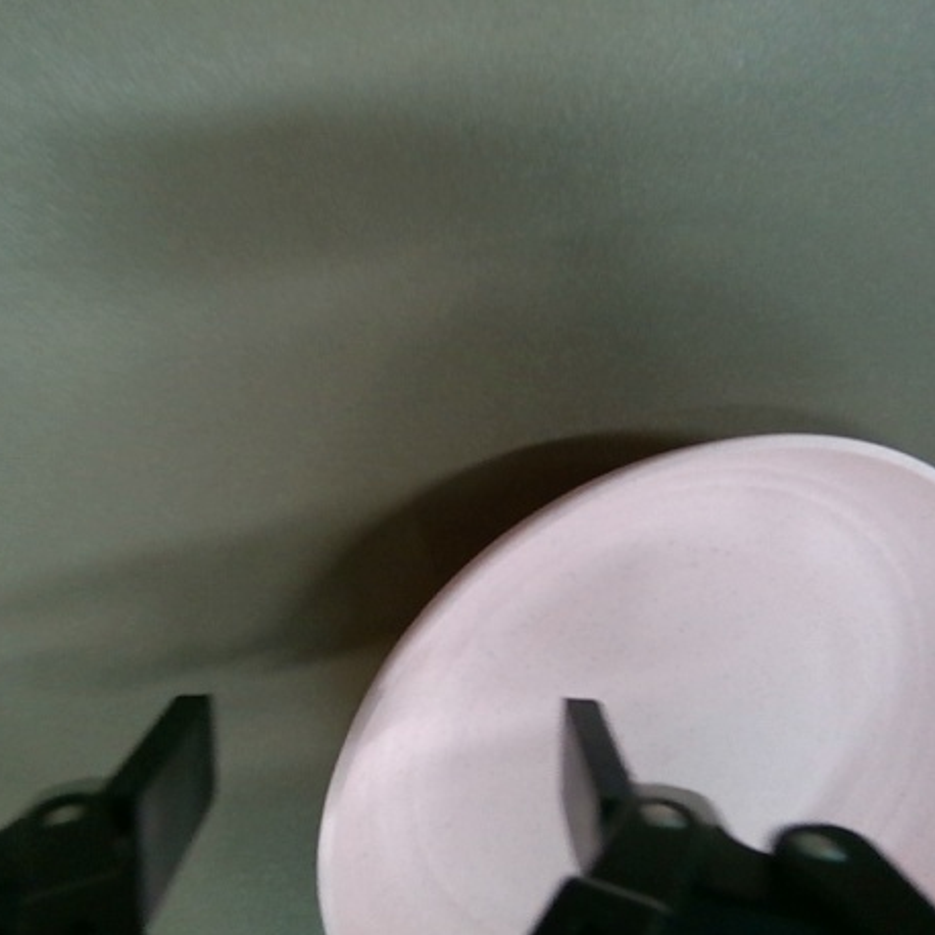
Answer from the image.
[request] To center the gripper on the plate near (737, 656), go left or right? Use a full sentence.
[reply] Aligning the TCP with the plate near (737, 656) requires a shift to the right.
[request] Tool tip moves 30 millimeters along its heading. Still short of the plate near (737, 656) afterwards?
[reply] Yes.
